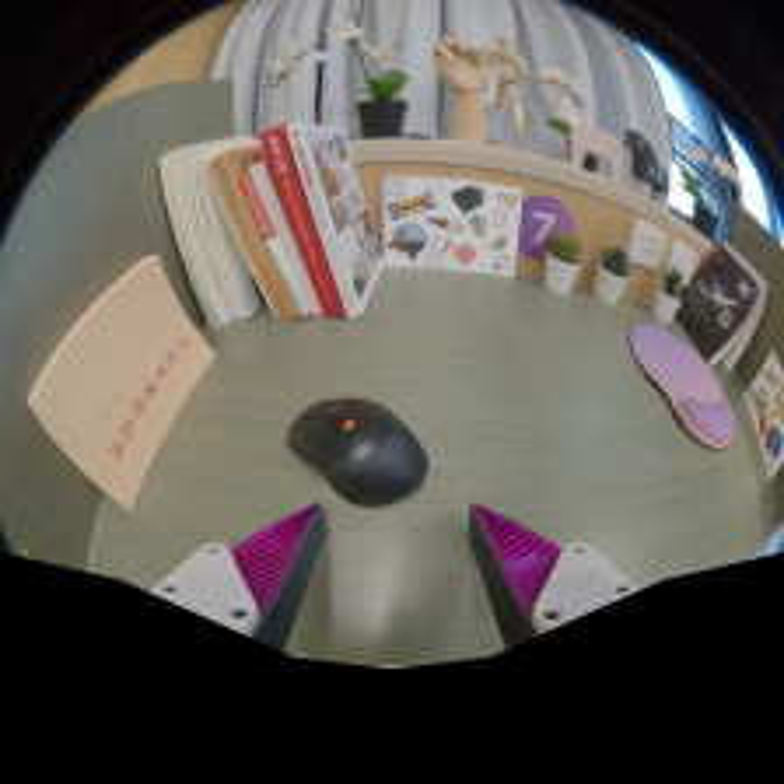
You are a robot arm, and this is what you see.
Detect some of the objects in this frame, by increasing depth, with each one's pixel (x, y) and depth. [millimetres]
- black computer mouse: [362, 449], 195 mm
- red book: [278, 155], 217 mm
- white book: [330, 183], 276 mm
- white book: [281, 246], 297 mm
- white book: [239, 288], 345 mm
- white book: [215, 306], 346 mm
- small potted plant: [614, 267], 369 mm
- small potted plant: [561, 267], 380 mm
- purple round sign: [544, 218], 382 mm
- sticker sheet: [456, 225], 409 mm

